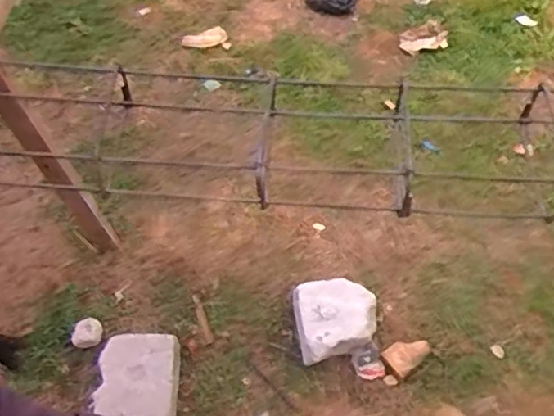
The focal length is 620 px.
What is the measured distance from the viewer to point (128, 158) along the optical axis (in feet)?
6.339

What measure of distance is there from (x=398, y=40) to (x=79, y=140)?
112.3 centimetres

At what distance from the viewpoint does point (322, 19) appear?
7.259ft

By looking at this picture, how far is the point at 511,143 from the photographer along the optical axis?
1.925 m

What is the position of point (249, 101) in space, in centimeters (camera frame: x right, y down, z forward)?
(-8.9, -35.0, 205.3)

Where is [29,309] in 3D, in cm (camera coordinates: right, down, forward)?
(-64.9, 26.4, 163.7)

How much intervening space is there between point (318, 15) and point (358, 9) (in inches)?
5.91

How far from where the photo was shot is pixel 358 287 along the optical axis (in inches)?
62.58

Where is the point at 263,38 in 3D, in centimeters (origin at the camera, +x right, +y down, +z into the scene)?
(-4.6, -59.1, 217.5)

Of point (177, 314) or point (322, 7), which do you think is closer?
point (177, 314)

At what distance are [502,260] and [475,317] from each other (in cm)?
19.4

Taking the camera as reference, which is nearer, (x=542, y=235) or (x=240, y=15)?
(x=542, y=235)

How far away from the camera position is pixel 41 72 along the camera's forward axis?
2.027 meters

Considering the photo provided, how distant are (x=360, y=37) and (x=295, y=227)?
824 mm

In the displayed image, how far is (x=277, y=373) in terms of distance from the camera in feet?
5.101

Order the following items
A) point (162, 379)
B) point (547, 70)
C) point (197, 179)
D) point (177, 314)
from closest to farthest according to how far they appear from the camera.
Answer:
point (162, 379)
point (177, 314)
point (197, 179)
point (547, 70)

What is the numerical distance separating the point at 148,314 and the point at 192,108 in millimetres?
738

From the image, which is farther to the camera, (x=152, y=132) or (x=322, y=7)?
(x=322, y=7)

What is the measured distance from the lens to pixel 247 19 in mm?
2183

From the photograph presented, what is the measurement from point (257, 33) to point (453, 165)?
82.2 cm

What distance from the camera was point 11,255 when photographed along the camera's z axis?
1.752 meters

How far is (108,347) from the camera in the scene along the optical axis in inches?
59.74

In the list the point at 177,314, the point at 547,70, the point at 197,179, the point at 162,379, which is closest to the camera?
the point at 162,379
